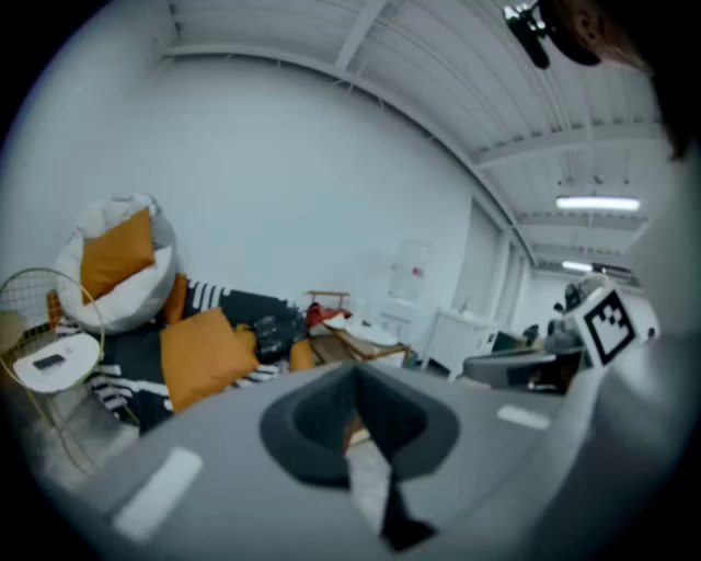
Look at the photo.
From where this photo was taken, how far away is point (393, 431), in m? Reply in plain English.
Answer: Point (393, 431) appears at a camera distance of 0.070m.
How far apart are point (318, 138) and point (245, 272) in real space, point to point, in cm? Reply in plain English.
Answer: The vector from point (318, 138) to point (245, 272) has a length of 120.3cm.
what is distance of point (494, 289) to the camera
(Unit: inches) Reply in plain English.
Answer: Point (494, 289) appears at a camera distance of 104.2in.
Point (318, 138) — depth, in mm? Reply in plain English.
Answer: The z-distance from the camera to point (318, 138) is 1095mm.
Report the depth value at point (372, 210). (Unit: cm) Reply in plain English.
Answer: Point (372, 210) has a depth from the camera of 135.9cm.
